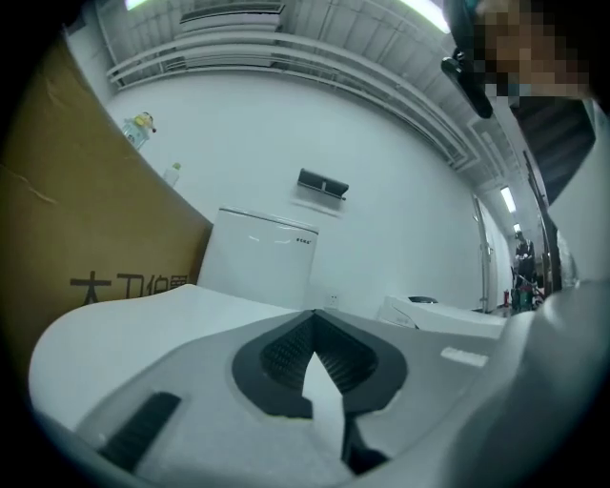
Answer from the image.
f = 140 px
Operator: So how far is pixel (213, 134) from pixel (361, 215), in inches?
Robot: Best guess: 45.2in.
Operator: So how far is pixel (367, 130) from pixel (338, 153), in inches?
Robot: Best guess: 22.8in.
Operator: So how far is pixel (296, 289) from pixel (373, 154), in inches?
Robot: Best guess: 47.4in.
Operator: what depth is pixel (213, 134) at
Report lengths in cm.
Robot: Somewhere near 74.1cm.
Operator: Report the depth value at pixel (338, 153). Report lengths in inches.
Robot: 37.0in.
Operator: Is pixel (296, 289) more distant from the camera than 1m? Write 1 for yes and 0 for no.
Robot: 0
